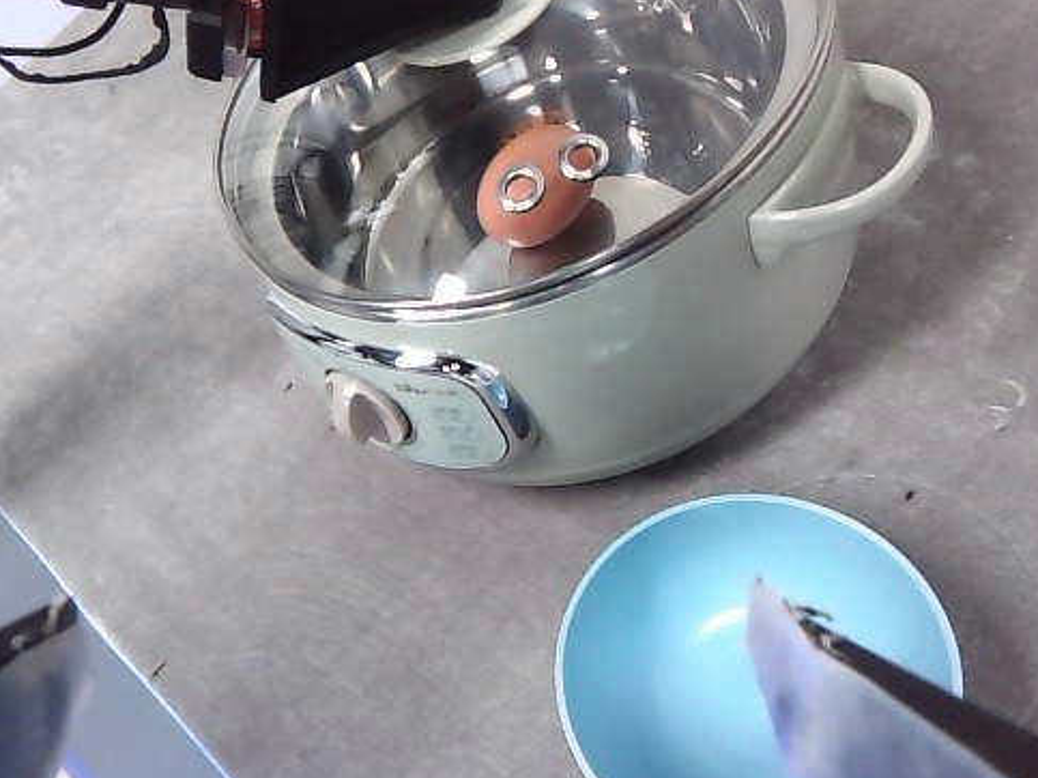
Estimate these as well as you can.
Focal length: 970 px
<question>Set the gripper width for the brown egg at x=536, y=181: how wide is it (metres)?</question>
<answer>0.036</answer>
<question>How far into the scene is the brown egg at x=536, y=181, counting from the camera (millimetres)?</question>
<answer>314</answer>
